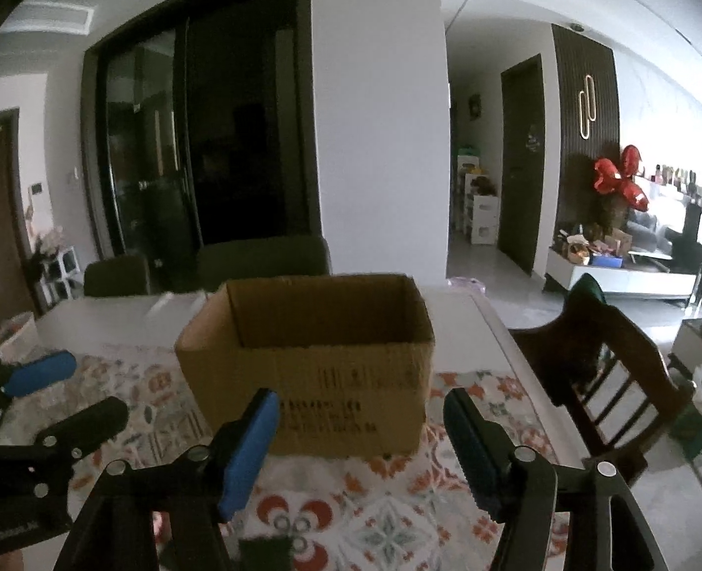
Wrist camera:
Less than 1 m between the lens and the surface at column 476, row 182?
Nope
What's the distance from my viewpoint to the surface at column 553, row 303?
Around 205.2 cm
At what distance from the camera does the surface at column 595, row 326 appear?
Around 44.5 cm
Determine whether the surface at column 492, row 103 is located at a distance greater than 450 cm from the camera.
Nope
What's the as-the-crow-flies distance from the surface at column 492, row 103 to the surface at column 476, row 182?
Around 105.0 cm
